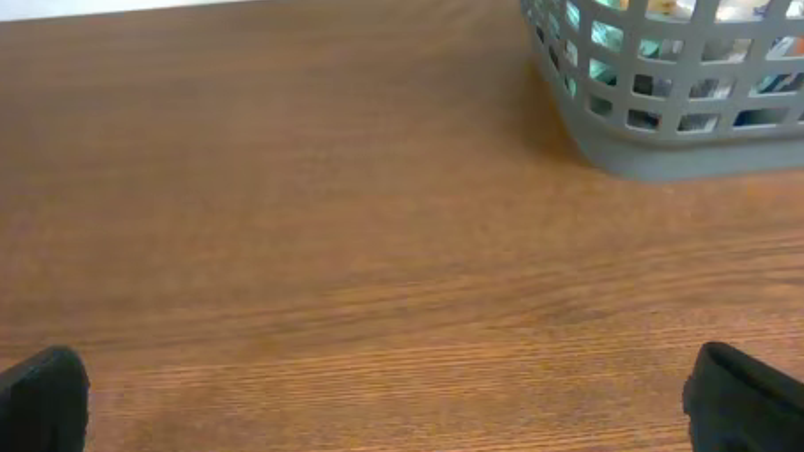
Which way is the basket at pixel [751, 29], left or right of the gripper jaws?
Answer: right
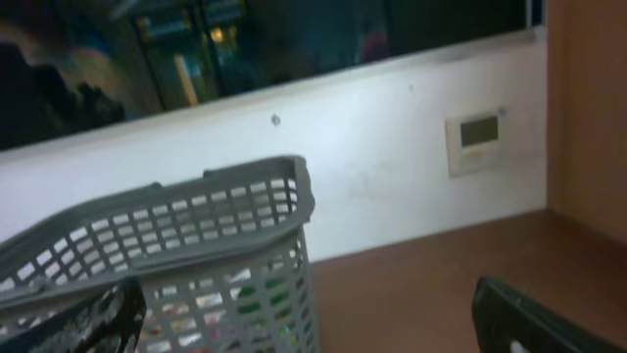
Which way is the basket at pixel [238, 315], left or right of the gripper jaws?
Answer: left
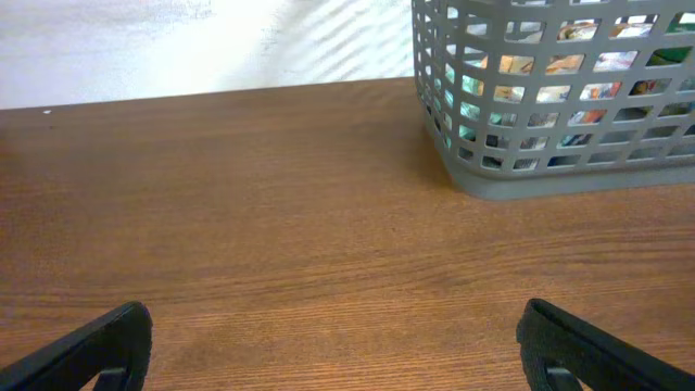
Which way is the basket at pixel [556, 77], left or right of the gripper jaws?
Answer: right
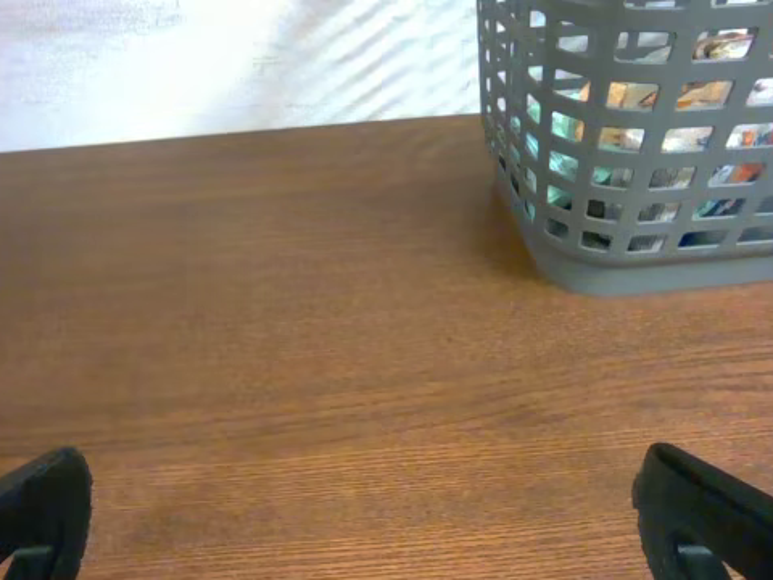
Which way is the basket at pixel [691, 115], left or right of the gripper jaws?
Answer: right
